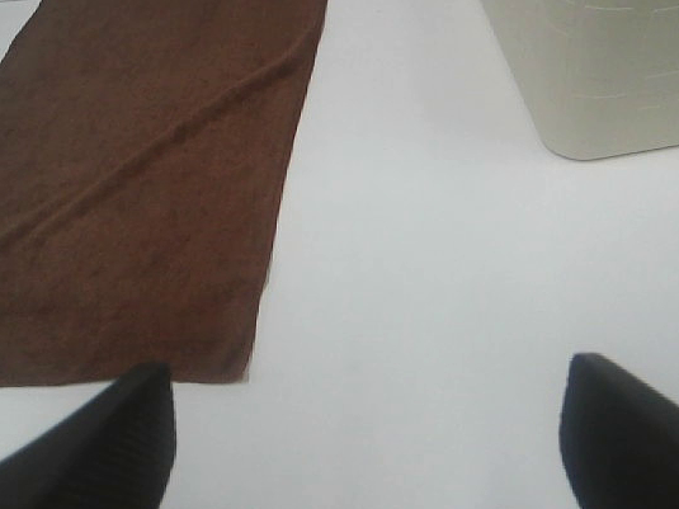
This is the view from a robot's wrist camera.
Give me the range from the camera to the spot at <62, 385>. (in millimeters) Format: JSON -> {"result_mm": 418}
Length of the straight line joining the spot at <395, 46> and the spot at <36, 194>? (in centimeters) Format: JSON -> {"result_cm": 33.8}
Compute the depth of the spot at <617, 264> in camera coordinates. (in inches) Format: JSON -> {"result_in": 16.3}
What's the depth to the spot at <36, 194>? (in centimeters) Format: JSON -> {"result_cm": 52.6}
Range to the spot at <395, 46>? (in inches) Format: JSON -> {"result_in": 23.3}
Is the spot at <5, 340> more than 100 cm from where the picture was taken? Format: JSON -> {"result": false}
